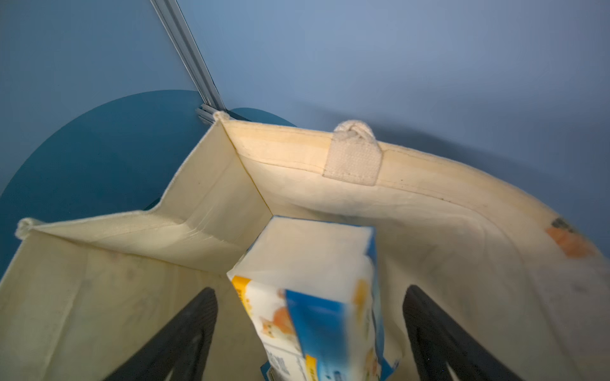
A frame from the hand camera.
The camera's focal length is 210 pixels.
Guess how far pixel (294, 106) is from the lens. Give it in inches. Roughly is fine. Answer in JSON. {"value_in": 16}
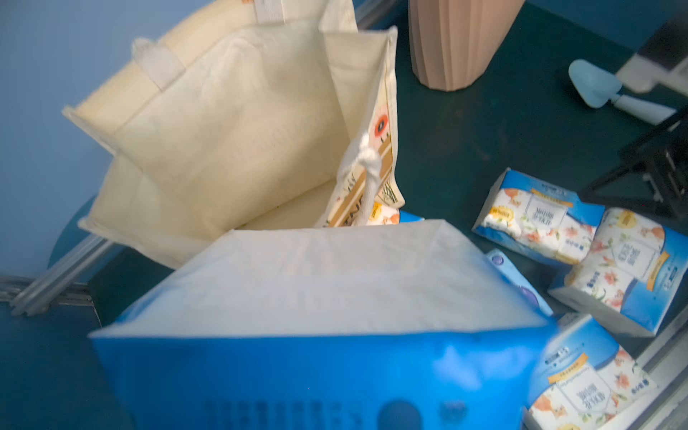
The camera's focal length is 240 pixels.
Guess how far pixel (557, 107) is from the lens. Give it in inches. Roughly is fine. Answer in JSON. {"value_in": 18}
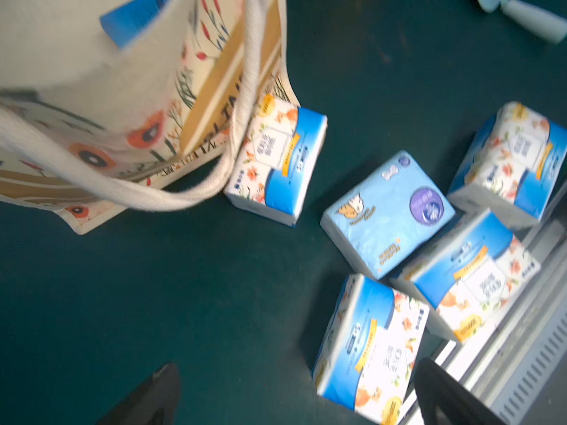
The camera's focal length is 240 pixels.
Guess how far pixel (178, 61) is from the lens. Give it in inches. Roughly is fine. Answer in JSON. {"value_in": 7}
